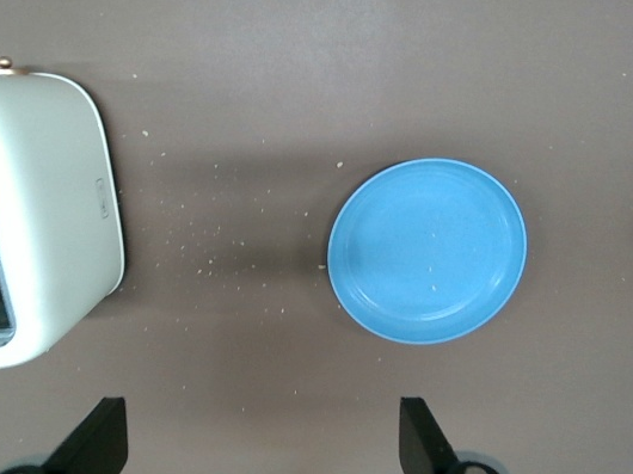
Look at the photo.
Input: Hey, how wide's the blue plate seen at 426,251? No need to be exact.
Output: Approximately 0.20 meters
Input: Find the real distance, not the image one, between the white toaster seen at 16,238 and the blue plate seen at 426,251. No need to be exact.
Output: Approximately 0.37 meters
